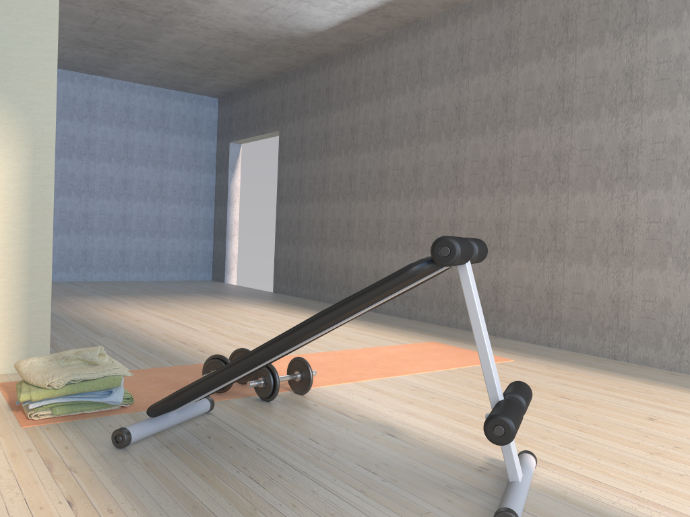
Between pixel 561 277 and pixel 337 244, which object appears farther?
pixel 337 244

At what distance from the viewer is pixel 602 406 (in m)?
2.77

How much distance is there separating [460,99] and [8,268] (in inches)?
146

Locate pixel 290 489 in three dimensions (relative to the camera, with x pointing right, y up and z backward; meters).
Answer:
(-0.16, -0.67, -1.72)

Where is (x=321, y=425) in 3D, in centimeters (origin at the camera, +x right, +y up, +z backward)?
(-9, -65, -232)

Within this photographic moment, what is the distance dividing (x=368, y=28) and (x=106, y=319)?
11.8 ft

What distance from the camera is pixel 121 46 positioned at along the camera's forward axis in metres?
6.66

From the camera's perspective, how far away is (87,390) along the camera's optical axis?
7.52 ft

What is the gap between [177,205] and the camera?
8.77 m

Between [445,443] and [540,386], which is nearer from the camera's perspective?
[445,443]

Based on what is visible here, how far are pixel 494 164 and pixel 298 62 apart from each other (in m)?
3.22

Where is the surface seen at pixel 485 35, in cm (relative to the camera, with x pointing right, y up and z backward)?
(115, 183, -488)

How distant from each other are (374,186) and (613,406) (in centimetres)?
366

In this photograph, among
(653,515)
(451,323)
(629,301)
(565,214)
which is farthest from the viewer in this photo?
(451,323)

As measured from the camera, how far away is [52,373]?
2.28 meters

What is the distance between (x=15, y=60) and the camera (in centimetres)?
286

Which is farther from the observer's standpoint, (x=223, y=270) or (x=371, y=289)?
(x=223, y=270)

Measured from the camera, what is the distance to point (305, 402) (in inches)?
104

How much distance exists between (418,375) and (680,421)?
4.07ft

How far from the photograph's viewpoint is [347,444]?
6.94ft

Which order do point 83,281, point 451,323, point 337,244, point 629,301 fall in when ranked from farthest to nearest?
point 83,281 > point 337,244 > point 451,323 > point 629,301

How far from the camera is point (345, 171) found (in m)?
6.41

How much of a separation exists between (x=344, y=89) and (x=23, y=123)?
13.3 feet
